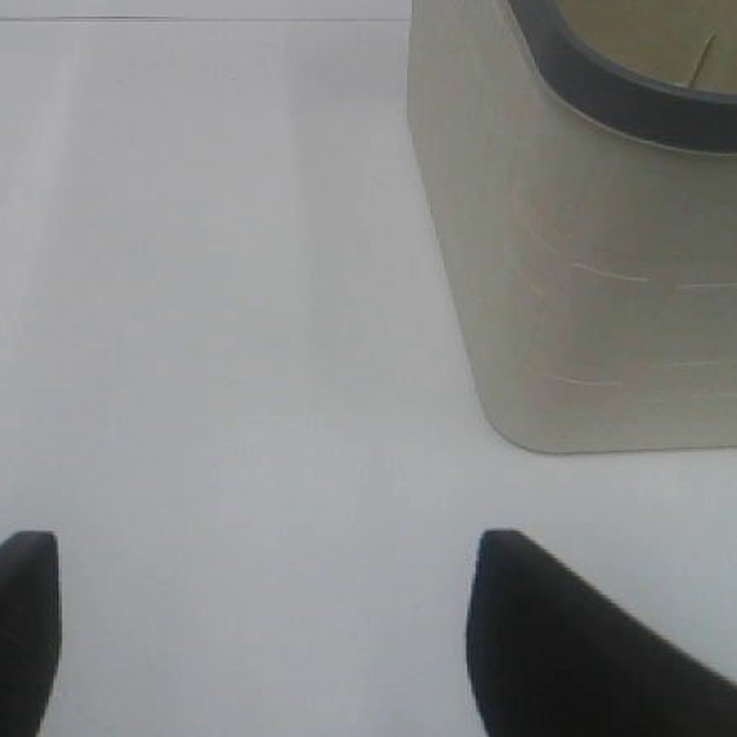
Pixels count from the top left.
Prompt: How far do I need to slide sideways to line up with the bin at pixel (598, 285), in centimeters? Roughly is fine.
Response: 13 centimeters right, approximately.

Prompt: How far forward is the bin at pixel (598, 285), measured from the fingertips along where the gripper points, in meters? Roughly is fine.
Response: Approximately 0.20 meters.

